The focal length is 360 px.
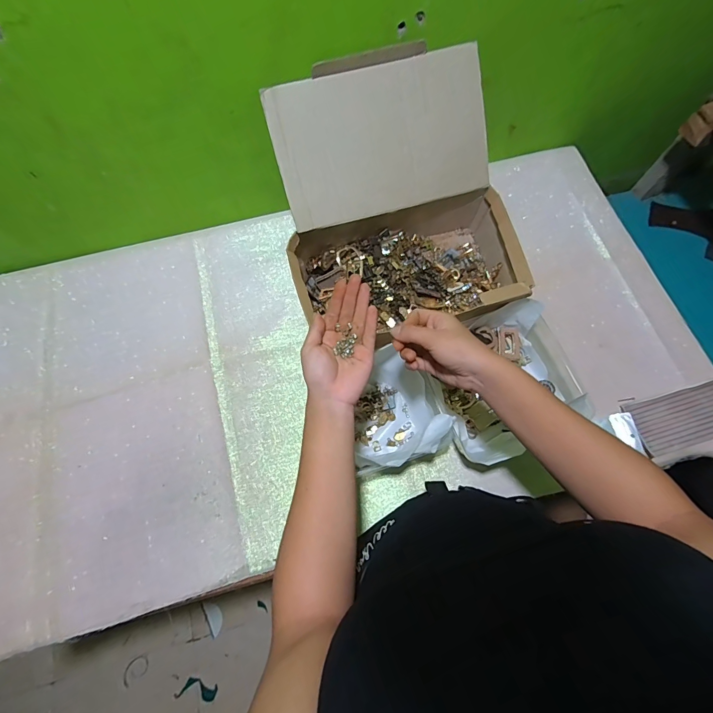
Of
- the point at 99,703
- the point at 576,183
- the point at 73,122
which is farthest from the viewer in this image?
the point at 99,703

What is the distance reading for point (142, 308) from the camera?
2.126 ft

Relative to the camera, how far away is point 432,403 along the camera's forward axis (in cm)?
51.4

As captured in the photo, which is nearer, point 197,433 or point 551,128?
point 197,433

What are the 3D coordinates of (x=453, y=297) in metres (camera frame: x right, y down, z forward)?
(0.159, -0.096, 0.592)

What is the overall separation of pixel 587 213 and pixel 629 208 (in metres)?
0.297

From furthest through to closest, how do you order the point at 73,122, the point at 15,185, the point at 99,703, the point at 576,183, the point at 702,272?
1. the point at 99,703
2. the point at 702,272
3. the point at 576,183
4. the point at 15,185
5. the point at 73,122

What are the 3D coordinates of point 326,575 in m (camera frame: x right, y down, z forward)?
(-0.026, 0.191, 0.316)

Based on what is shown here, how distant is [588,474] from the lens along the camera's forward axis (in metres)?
0.330

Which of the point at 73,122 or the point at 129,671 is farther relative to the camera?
the point at 129,671

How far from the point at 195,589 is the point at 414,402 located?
39.6cm

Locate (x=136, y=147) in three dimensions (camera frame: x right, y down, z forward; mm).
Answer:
(-325, -309, 537)

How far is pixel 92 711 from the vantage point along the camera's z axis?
1065 mm

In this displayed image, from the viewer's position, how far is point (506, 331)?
578 millimetres

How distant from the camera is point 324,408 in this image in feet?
1.223

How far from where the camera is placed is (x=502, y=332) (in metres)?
0.575

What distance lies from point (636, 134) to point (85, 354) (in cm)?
116.1

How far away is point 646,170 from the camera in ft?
2.710

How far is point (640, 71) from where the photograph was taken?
658 millimetres

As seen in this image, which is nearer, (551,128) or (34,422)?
(34,422)

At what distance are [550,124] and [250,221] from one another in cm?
60.8

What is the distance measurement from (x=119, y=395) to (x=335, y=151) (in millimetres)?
512

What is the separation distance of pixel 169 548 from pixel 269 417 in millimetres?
222
